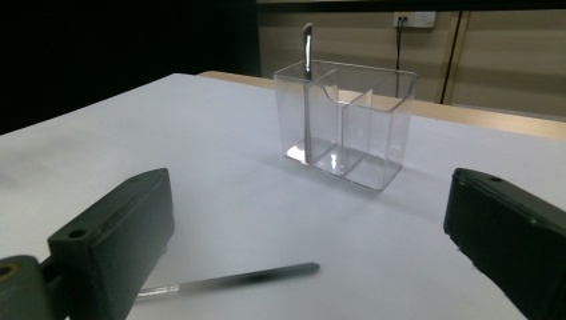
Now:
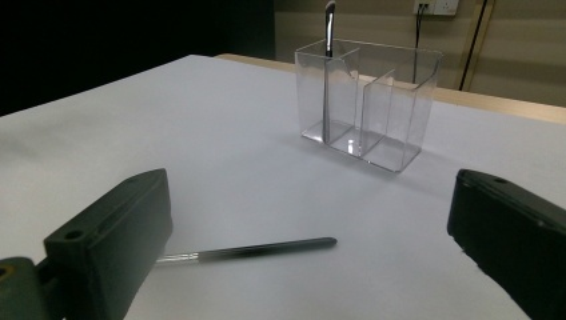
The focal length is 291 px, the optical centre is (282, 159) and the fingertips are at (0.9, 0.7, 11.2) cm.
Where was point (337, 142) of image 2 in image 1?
[319, 160]
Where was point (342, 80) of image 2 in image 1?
[321, 102]
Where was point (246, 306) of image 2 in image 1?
out of view
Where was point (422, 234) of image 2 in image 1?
[406, 253]
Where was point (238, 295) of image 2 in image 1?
out of view
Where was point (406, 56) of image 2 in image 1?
[383, 76]
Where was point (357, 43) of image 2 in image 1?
[336, 64]
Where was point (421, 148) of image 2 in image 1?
[402, 165]
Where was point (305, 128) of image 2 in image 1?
[287, 148]
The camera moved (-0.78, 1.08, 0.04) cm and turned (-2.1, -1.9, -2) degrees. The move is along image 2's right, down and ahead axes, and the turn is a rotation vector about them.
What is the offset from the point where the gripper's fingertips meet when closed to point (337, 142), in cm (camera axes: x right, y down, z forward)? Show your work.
In image 1: (319, 160)
Lens distortion: small
Without the rotation = (319, 160) rotated by (2.1, 1.9, 2) degrees = (329, 151)
Disparity in y = 151 − 142 = 9 px, too small to triangulate
Estimated depth ≈ 31.1 cm
Right of the camera = (x − centre x) × depth / focal length = (337 − 282) × 31.1 / 291 = 5.9 cm
Down from the camera = (y − centre y) × depth / focal length = (142 − 159) × 31.1 / 291 = -1.8 cm
From the fingertips = (right, down, depth) − fingertips = (5.9, -1.8, 31.1) − (0.9, 0.7, 11.2) = (5.0, -2.5, 19.9) cm
If I closed now, would that point be between the fingertips? no
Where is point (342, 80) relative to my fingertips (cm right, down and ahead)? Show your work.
In image 1: (321, 102)
Lens distortion: small
Without the rotation = (321, 102) rotated by (2.1, 1.9, 2) degrees = (333, 92)
Disparity in y = 92 − 80 = 12 px
Pixels from centre = 92 − 159 = -67 px
Depth = (focal length × move down − pixels from centre × move ahead) / disparity = (291 × 1.08 − (-67) × 0.04) / 12 = (314.28 − (-2.68)) / 12 = 316.96 / 12 = 26.4 cm
Right of the camera = (x − centre x) × depth / focal length = (342 − 282) × 26.4 / 291 = 5.4 cm
Down from the camera = (y − centre y) × depth / focal length = (80 − 159) × 26.4 / 291 = -7.2 cm
From the fingertips = (right, down, depth) − fingertips = (5.4, -7.2, 26.4) − (0.9, 0.7, 11.2) = (4.5, -7.9, 15.2) cm
If I closed now, would that point be between the fingertips? no
